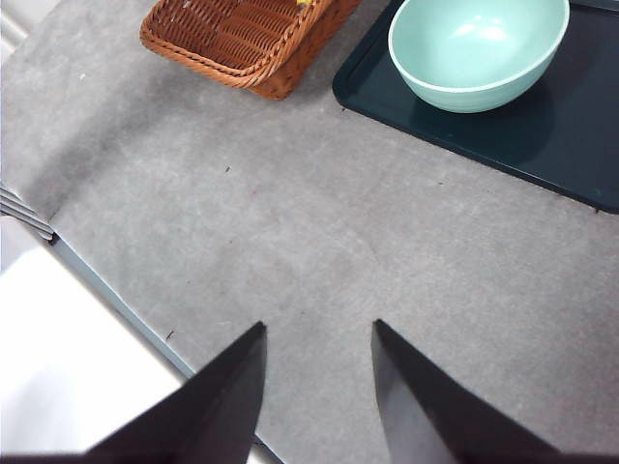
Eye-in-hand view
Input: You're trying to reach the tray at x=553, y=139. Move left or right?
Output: right
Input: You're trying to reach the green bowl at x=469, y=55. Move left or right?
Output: right
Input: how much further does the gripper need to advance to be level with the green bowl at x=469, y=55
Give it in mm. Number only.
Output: 289
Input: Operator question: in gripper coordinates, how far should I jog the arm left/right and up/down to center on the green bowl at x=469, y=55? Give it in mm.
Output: right by 126 / up by 76
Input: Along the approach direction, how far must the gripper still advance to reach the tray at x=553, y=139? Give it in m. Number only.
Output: 0.210
